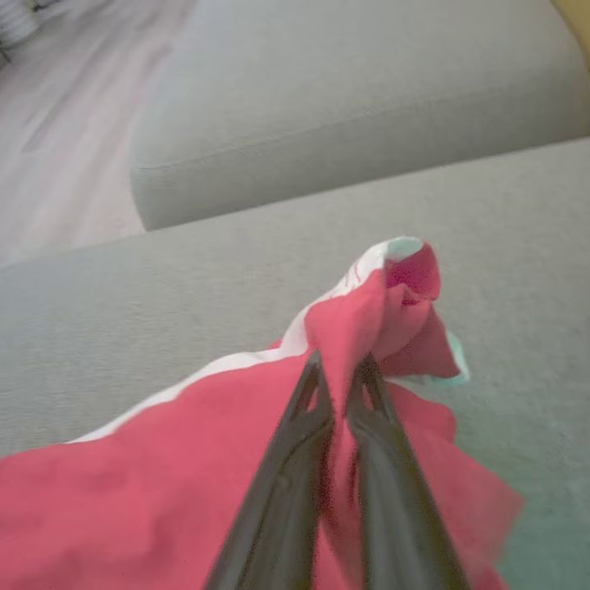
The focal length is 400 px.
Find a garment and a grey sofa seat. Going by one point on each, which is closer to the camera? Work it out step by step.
Garment: pixel (12, 510), depth: about 17.7 cm
Grey sofa seat: pixel (325, 95), depth: about 43.4 cm
Comparison: 17.7 < 43.4
Closer: garment
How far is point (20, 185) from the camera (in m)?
1.329
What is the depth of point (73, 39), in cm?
218.9
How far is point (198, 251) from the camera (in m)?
0.302
